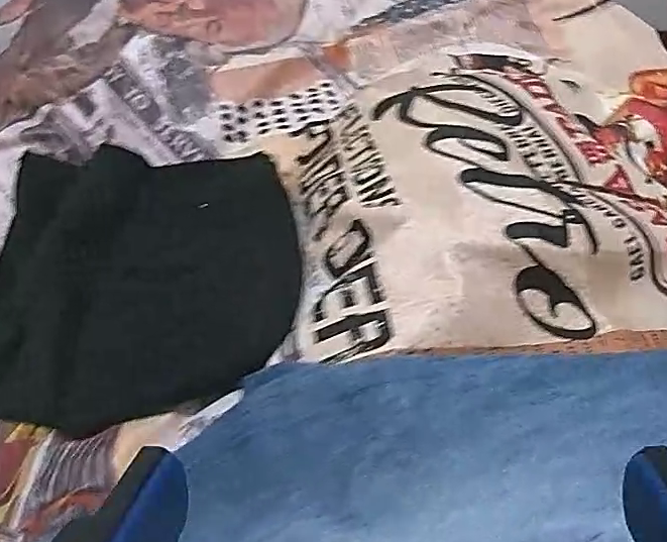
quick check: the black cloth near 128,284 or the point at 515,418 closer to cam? point at 515,418
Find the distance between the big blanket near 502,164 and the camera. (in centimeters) 40.3
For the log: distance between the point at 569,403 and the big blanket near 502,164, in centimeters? 18.8
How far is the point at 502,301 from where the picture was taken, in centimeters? 34.5
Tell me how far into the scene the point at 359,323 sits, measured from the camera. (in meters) 0.328
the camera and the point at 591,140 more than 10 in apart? Yes
